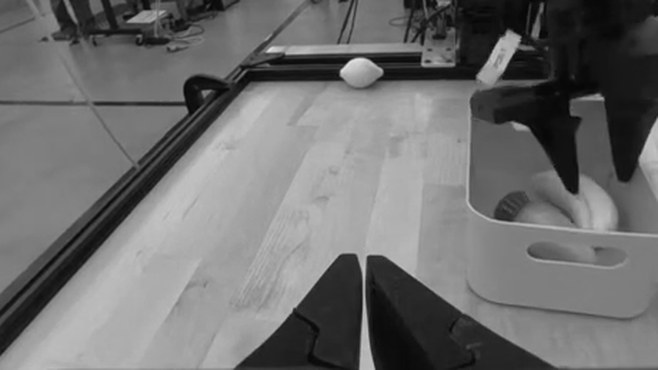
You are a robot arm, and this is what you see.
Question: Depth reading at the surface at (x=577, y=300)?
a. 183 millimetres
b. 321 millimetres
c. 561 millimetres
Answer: b

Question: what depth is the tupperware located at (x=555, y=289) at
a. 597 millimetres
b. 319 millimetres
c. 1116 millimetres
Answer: b

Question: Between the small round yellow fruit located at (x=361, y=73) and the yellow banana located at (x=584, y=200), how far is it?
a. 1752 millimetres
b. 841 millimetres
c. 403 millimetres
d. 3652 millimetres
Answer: c

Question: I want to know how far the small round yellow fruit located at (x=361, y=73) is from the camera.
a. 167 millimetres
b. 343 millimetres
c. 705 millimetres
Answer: c

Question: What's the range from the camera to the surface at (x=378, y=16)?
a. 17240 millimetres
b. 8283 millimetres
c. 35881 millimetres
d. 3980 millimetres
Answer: d

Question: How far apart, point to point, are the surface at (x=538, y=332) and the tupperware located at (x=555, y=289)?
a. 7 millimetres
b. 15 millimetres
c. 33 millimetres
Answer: c

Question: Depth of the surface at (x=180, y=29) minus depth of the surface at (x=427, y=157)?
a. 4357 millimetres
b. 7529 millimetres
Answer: a

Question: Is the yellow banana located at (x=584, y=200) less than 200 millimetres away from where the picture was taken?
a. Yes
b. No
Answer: b

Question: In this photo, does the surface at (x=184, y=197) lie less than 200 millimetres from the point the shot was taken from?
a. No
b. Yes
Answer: a

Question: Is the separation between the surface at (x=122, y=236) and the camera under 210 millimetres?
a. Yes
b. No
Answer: b

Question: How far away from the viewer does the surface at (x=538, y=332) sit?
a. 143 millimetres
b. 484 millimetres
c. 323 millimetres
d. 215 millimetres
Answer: c

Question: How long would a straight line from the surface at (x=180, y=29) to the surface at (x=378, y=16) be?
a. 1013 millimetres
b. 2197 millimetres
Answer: b

